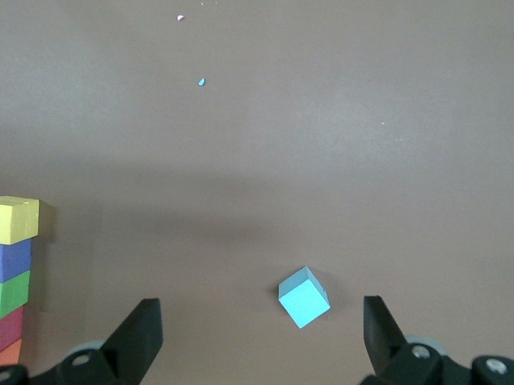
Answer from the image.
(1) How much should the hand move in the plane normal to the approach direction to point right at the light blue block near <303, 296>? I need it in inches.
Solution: It's 1.6in right and 6.6in down.
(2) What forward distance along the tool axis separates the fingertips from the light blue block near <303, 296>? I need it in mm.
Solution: 346mm along the approach axis.
